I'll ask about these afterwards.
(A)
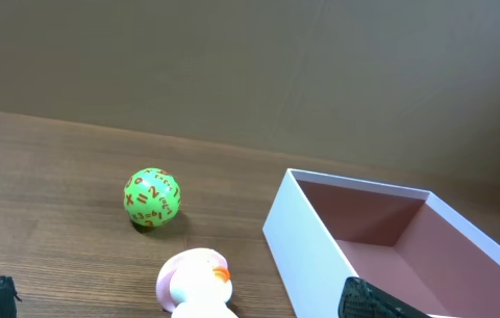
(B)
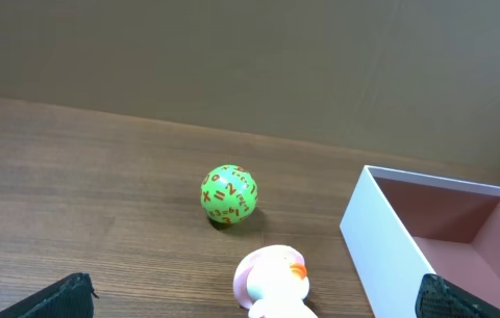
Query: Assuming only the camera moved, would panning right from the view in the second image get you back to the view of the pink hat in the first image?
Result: Yes.
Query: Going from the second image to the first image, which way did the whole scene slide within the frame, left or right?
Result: Left.
